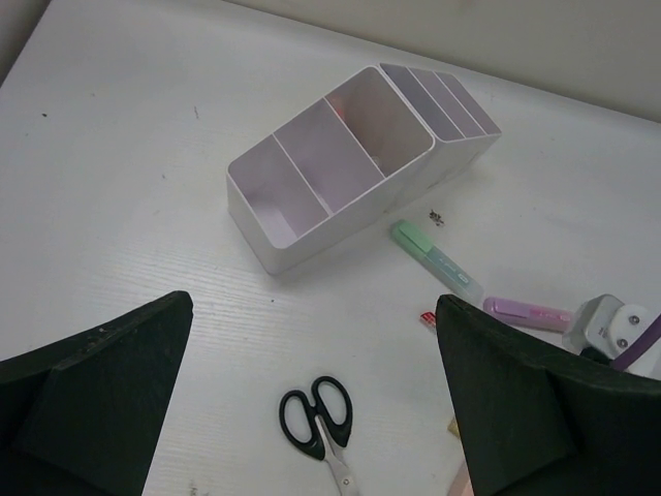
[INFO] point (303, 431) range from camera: 34.5 centimeters
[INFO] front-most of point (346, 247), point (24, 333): point (24, 333)
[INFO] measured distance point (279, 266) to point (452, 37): 40.4 centimeters
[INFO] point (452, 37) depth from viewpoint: 53.7 centimeters
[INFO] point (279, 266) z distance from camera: 37.3 centimeters
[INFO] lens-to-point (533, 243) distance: 48.0 centimeters
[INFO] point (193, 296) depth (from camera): 37.3 centimeters
